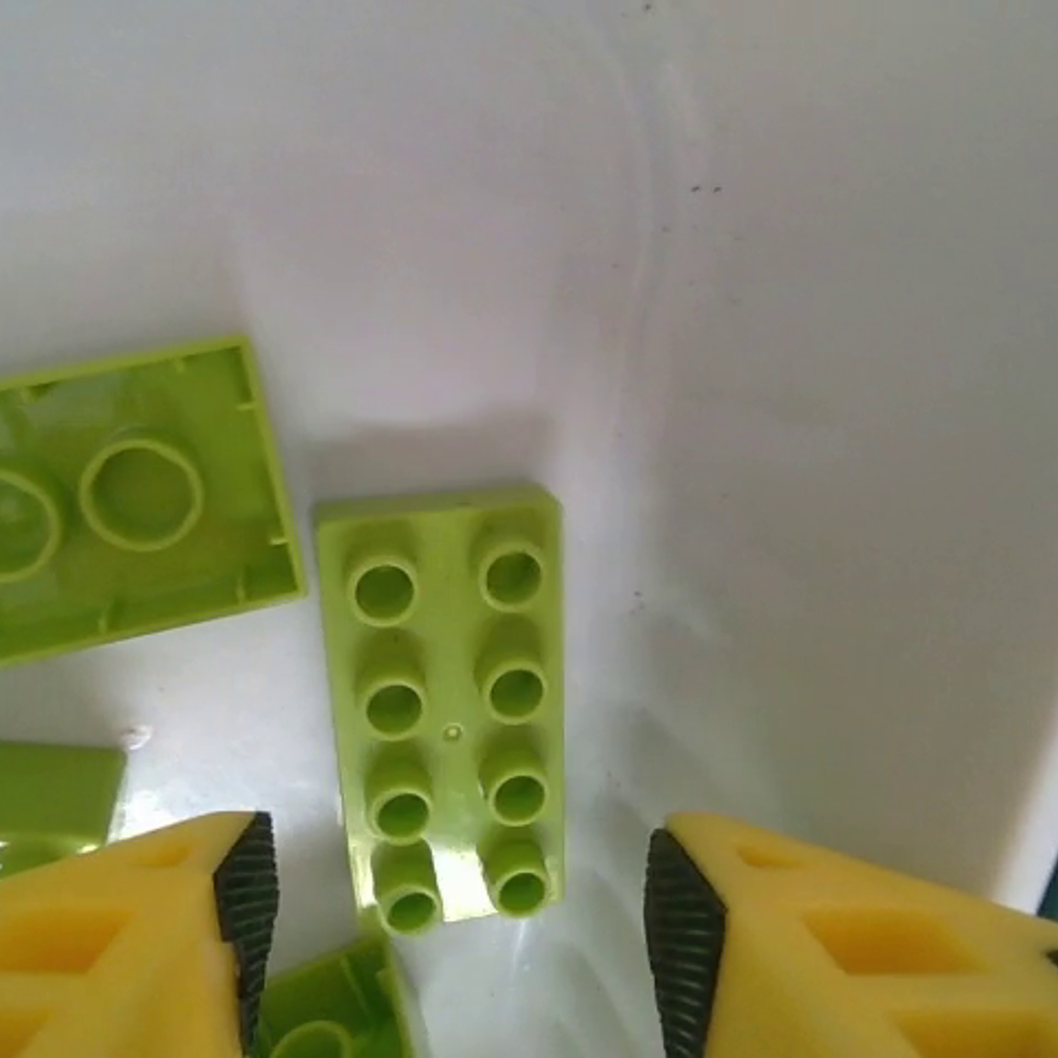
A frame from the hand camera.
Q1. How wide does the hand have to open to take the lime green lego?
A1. about 31 mm

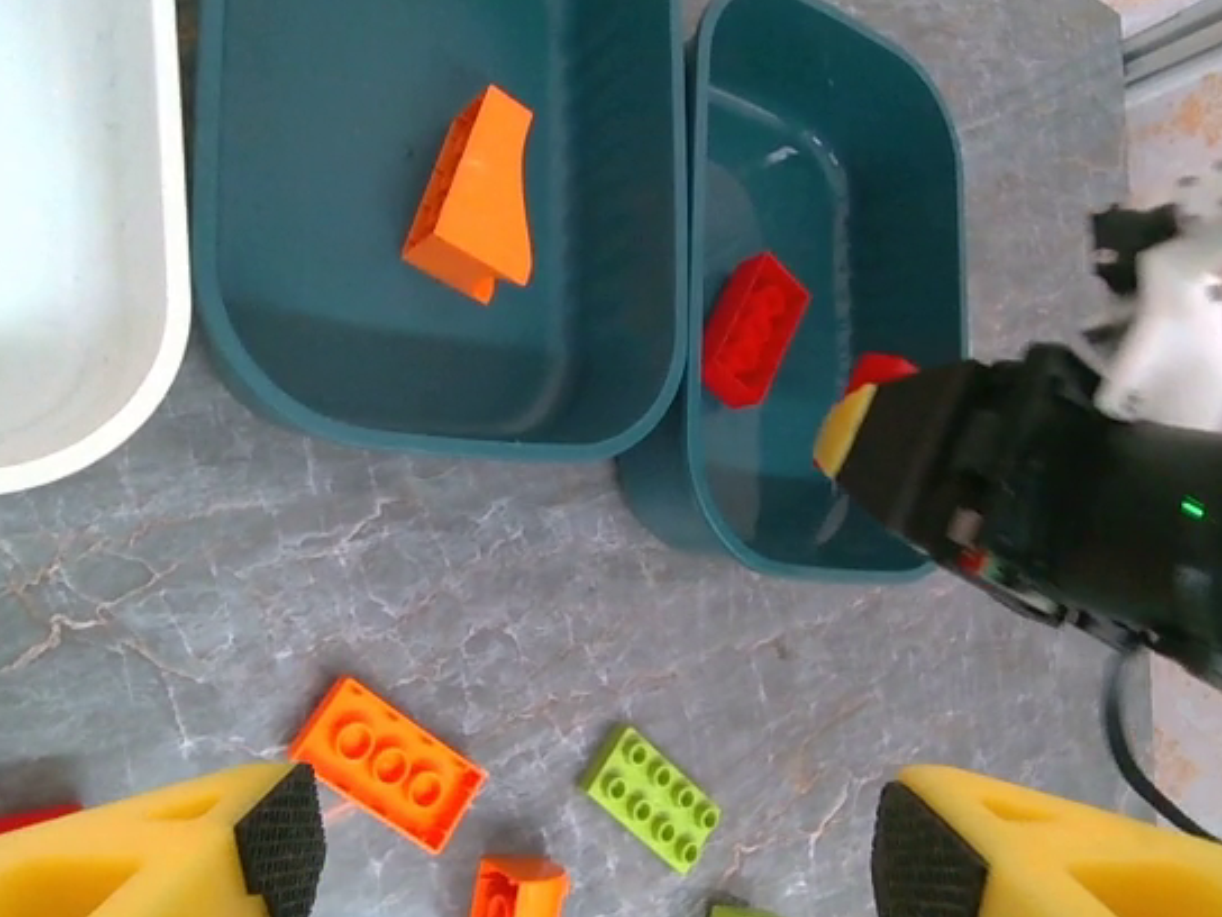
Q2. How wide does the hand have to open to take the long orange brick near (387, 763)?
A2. about 31 mm

